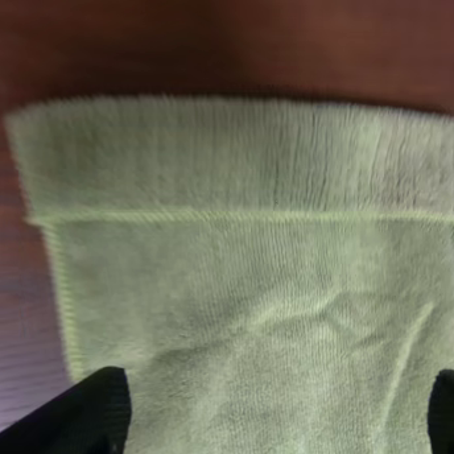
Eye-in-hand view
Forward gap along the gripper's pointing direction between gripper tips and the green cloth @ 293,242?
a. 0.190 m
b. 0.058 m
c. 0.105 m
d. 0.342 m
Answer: c.
